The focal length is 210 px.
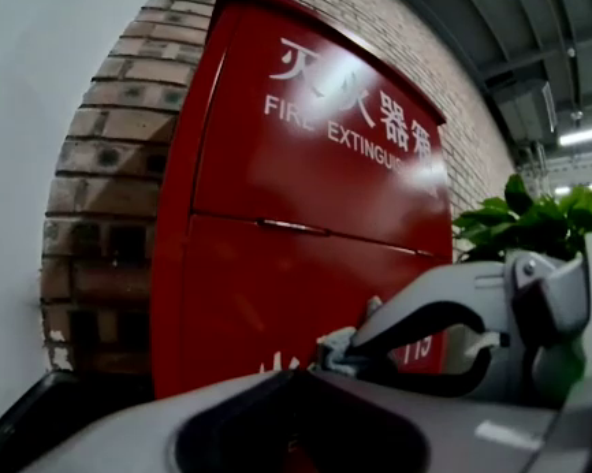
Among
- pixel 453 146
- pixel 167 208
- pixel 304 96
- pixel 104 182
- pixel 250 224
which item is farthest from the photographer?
pixel 453 146

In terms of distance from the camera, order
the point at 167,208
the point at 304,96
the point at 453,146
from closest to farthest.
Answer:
the point at 167,208 < the point at 304,96 < the point at 453,146

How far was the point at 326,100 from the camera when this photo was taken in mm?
164

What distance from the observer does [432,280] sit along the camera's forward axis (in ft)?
0.354

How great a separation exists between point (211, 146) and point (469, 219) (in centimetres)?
70.1

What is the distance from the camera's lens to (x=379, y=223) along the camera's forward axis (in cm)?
17.7

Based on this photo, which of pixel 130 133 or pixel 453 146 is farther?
pixel 453 146

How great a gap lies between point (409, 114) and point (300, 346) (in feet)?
0.977

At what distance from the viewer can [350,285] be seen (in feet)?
0.501

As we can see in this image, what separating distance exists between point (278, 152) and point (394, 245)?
13.2cm

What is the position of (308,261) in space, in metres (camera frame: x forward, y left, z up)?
(0.136, -0.008, -0.017)

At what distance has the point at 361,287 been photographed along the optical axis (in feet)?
0.520

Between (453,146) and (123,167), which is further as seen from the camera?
(453,146)

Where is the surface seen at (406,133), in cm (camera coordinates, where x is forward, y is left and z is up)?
(22.3, -13.0, 12.5)

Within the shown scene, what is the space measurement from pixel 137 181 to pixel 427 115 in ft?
1.439

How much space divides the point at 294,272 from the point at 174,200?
0.083 metres

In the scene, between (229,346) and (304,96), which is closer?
(229,346)

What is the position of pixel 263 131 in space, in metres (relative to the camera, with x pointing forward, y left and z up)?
(0.132, 0.021, 0.070)

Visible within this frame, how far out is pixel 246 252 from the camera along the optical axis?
117mm

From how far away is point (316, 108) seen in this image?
15.7 centimetres

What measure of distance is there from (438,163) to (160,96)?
0.441 metres

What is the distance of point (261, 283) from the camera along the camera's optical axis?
0.390ft

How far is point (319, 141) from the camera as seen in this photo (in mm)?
153
